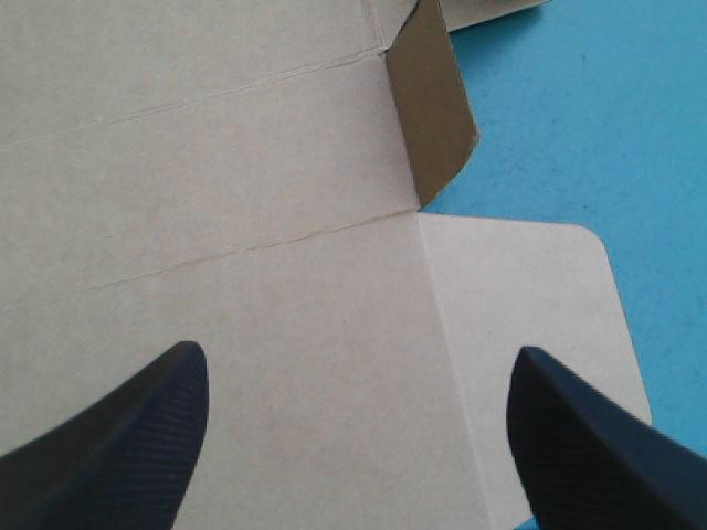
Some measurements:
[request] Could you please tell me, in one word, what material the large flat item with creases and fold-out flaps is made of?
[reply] Cardboard
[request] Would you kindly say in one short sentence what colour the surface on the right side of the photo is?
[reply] The surface is blue.
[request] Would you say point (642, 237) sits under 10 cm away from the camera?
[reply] No.
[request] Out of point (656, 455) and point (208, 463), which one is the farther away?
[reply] Probably point (208, 463).
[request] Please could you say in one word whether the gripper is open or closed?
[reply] Open
